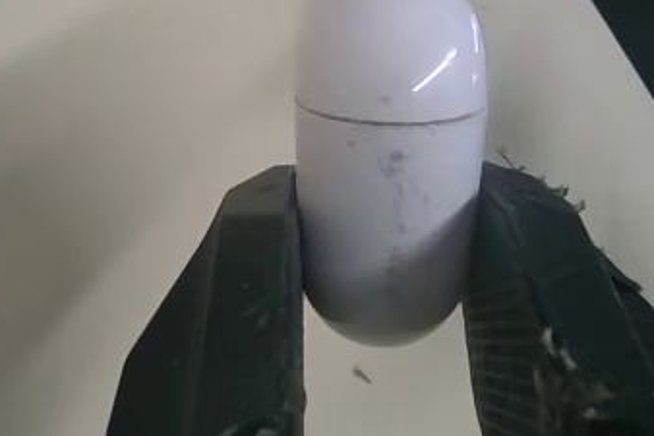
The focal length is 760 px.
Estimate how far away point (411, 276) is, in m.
0.079
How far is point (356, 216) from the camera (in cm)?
7.7
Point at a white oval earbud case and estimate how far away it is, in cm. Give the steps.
Position in the image: (389, 142)
Edge pixels: (297, 150), (484, 150)
Size in pixels = 484 - 297 = 187 px
True size ≈ 2.0 cm
Distance from the camera = focal length × true size / size in pixels = 760 × 2.0 / 187 = 8.1 cm
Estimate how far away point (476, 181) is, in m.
0.081
